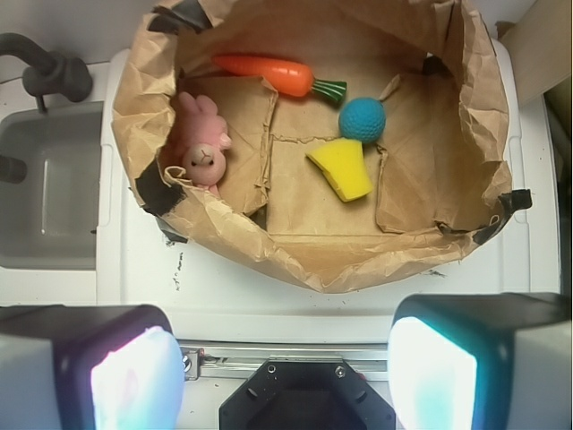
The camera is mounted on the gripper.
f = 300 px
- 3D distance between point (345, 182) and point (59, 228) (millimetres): 312
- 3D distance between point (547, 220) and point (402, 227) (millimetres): 149
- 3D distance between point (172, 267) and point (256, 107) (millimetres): 173
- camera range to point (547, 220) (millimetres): 262
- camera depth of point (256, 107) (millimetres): 281
